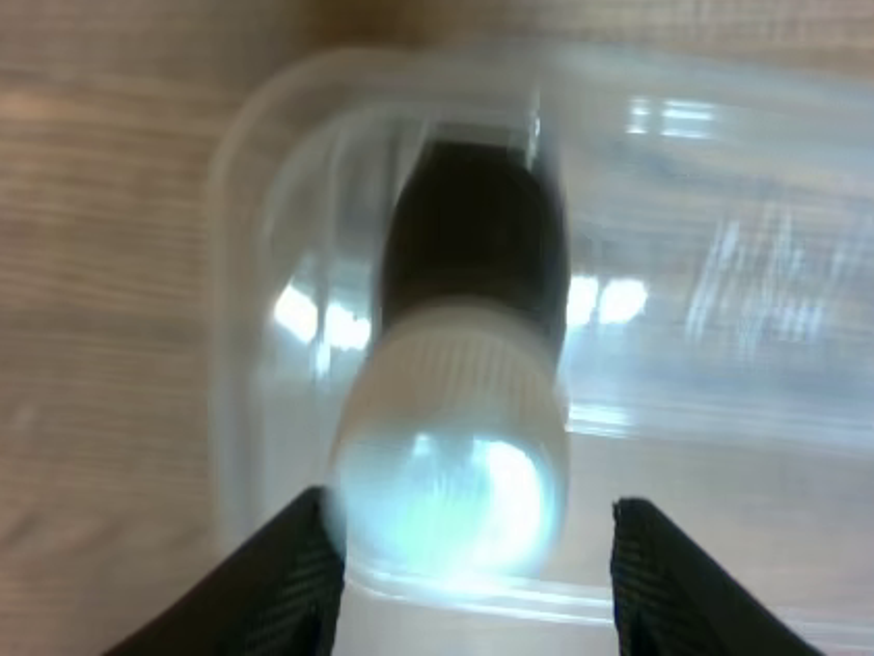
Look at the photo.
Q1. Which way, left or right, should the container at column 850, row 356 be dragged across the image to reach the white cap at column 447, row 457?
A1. left

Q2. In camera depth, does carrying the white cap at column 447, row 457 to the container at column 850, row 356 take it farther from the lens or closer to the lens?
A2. farther

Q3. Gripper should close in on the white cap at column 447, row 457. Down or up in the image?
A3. up

